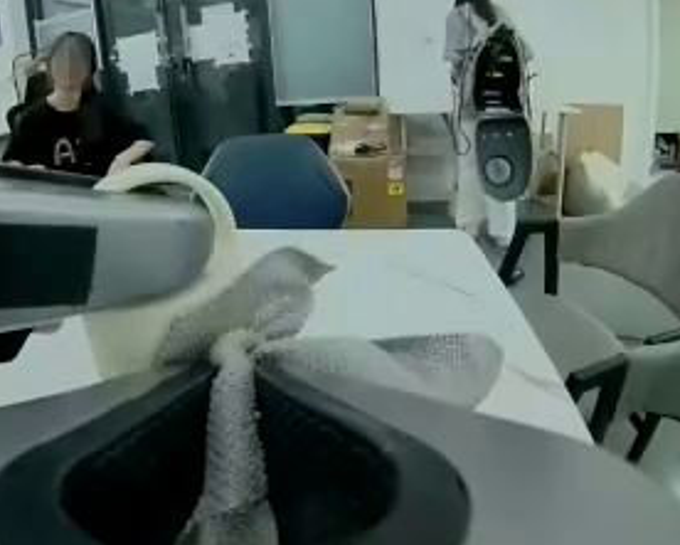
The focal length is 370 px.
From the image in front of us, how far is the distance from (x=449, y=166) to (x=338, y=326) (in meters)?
2.49

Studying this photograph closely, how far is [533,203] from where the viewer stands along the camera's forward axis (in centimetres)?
277.4

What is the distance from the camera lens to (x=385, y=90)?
2626 mm

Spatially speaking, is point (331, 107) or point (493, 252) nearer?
point (493, 252)

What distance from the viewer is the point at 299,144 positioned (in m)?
1.02

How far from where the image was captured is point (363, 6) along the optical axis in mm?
2509

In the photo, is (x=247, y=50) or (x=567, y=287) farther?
(x=247, y=50)

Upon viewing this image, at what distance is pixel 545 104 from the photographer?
2.56m

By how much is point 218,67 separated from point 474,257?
3042mm

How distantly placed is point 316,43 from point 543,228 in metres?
2.55

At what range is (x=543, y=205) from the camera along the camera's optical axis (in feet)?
8.98

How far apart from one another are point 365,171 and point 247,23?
5.543 ft

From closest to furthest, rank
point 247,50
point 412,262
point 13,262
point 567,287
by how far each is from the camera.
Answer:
point 13,262, point 412,262, point 567,287, point 247,50

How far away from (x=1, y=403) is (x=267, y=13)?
10.400 ft

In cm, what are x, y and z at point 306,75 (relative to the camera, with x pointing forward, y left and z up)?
(280.9, 22.2, 162.8)

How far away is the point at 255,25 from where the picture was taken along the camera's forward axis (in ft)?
8.35

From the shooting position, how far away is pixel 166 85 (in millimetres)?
2741

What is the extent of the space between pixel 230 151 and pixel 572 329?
97.6 centimetres

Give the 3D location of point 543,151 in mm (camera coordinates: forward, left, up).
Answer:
(2667, -1569, 827)

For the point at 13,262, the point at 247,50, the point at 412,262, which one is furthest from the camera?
the point at 247,50

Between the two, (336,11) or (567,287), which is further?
(336,11)

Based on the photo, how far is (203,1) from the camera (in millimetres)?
2408

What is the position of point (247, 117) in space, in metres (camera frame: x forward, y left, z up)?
(2.950, 0.771, 1.337)
